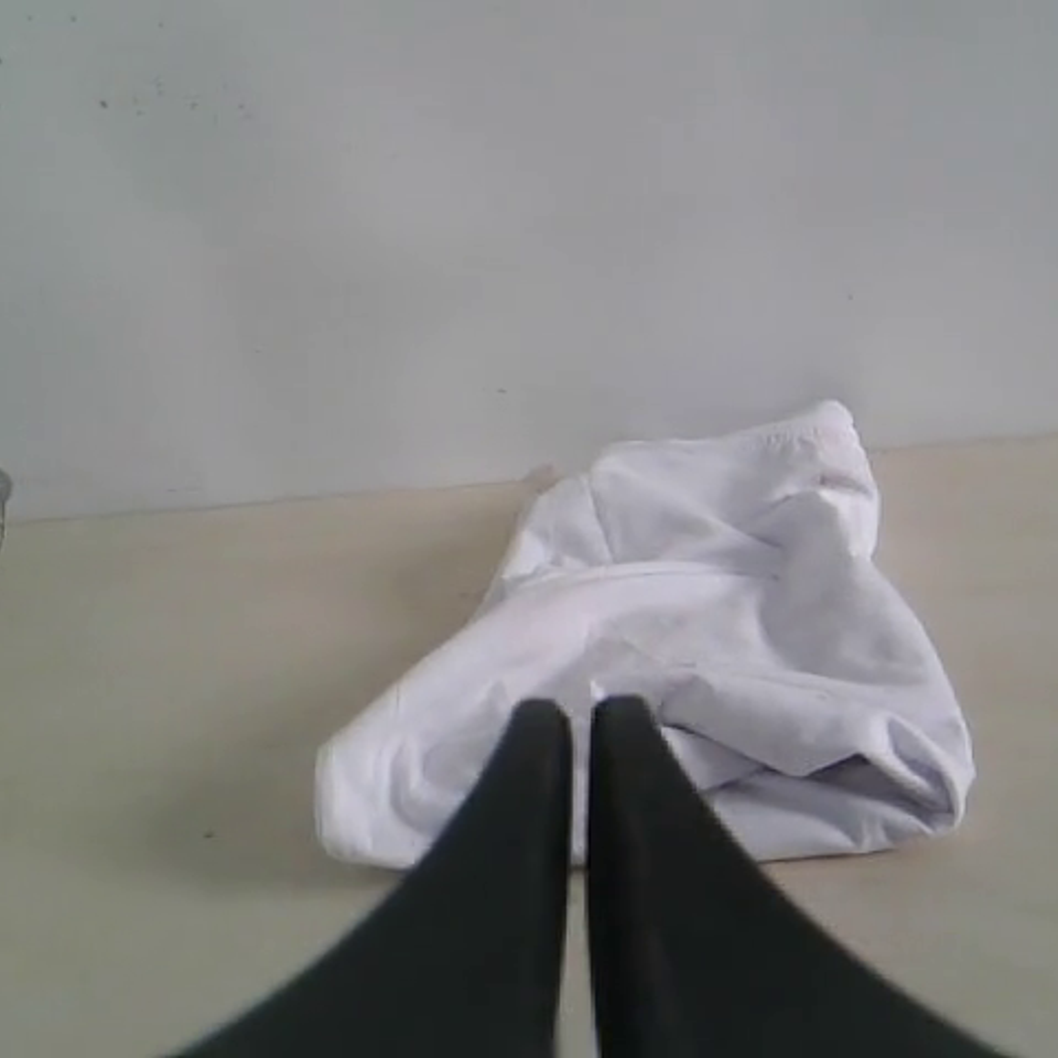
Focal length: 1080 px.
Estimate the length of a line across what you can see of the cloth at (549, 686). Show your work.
Actual span ~ 23.5 cm
Edge pixels: (349, 726), (911, 615)
Span in pixels = sqrt((911 - 349)**2 + (726 - 615)**2) = 573 px
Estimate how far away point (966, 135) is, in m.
0.56
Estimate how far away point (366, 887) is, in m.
0.42
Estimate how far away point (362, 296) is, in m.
0.69
